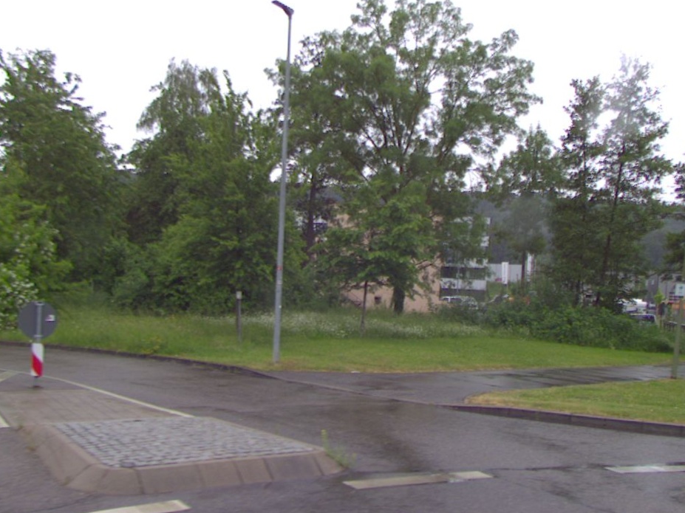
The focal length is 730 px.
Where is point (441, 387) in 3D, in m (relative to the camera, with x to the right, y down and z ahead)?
(1.96, 2.50, 14.43)

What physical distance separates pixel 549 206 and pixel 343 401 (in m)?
26.5

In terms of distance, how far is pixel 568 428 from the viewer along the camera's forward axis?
10.1 meters

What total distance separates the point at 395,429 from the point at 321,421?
101cm

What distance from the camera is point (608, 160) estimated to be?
35.8 meters

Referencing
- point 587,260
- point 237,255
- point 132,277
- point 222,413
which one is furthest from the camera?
point 587,260

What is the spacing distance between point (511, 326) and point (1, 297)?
2063cm

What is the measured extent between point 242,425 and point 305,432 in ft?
2.91

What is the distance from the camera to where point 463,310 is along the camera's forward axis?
122 feet

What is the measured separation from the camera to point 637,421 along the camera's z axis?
10343 mm

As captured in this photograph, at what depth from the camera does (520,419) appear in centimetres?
1054

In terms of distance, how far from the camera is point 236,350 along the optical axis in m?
18.8

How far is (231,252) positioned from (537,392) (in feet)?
37.4

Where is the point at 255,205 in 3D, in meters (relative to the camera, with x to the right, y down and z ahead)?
(-2.66, -1.48, 22.49)

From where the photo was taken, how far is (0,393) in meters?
10.7

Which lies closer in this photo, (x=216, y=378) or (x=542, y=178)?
(x=216, y=378)

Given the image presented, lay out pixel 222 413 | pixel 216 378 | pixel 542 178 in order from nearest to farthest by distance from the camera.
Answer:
pixel 222 413 → pixel 216 378 → pixel 542 178

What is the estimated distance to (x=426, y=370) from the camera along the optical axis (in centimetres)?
1782

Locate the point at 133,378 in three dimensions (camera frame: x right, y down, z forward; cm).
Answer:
(-384, 216, 1323)

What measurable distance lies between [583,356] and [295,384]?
12.7 metres

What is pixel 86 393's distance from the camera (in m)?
10.9

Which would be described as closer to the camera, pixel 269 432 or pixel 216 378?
pixel 269 432

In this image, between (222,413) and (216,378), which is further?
(216,378)
